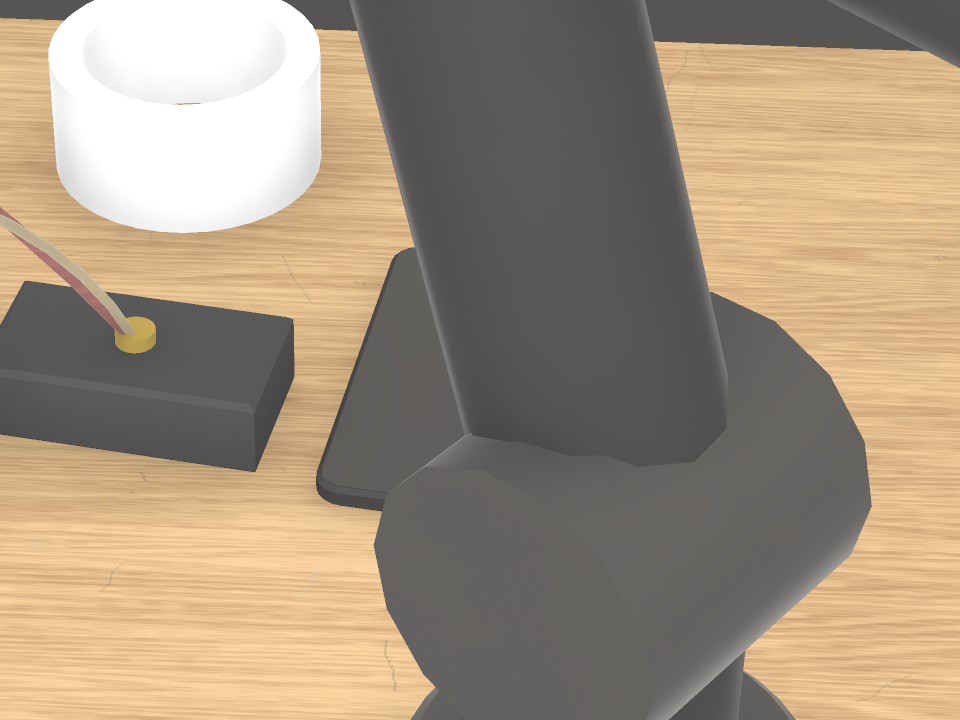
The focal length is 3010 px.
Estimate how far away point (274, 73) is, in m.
1.152
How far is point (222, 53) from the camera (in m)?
1.165
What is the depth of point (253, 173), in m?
1.104
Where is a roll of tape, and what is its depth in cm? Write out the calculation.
Position in the image: (188, 144)
Opposite edges: (53, 116), (320, 116)
Apparent span = 320 - 53 = 267 px
Real span ~ 9.9 cm
Depth = focal length * real span / apparent span = 3010 * 9.9 / 267 = 111.6 cm
